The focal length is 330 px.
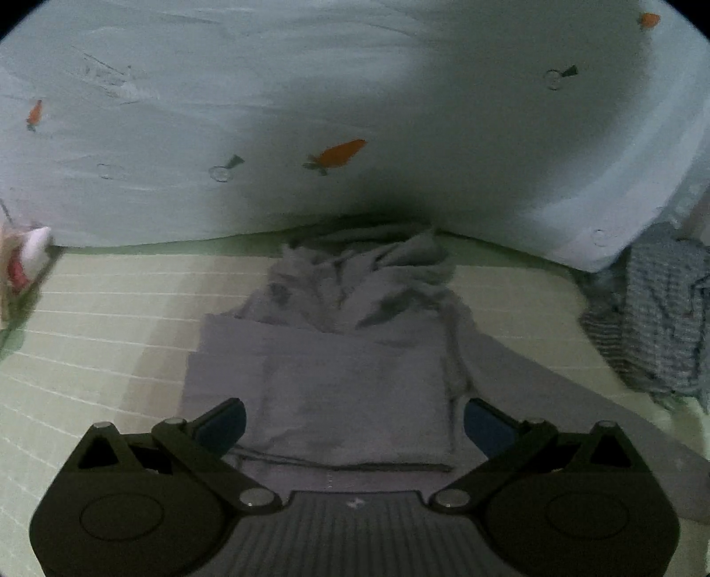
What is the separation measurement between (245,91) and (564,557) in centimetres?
38.0

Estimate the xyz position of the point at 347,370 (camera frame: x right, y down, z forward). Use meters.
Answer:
(-0.017, 0.049, 0.334)

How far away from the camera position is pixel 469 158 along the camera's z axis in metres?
0.352

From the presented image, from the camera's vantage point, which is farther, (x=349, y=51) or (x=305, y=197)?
(x=305, y=197)

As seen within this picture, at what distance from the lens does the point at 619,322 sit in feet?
1.249

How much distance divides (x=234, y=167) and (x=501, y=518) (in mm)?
405

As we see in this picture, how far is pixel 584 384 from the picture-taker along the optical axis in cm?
34.2

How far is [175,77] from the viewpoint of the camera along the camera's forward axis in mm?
230

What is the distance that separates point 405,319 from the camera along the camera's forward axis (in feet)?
1.247

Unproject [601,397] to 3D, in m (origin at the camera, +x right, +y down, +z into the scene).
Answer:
(0.294, 0.094, 0.328)

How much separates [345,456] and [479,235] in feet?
1.241

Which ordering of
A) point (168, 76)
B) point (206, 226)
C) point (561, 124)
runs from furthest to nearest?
point (206, 226), point (561, 124), point (168, 76)

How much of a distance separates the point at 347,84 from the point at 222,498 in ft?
1.110

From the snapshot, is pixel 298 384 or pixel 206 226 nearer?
pixel 298 384

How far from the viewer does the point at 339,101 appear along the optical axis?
280 millimetres

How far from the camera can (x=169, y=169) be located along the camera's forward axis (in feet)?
1.097

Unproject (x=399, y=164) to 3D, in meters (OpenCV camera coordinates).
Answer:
(0.041, -0.183, 0.356)

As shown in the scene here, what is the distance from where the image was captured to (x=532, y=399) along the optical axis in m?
0.330

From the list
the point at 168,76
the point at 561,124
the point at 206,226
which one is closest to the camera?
the point at 168,76

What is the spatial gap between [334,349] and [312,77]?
0.281 m

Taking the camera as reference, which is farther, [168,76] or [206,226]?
[206,226]

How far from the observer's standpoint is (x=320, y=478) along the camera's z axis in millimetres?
265

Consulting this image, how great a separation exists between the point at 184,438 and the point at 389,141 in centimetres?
34.6
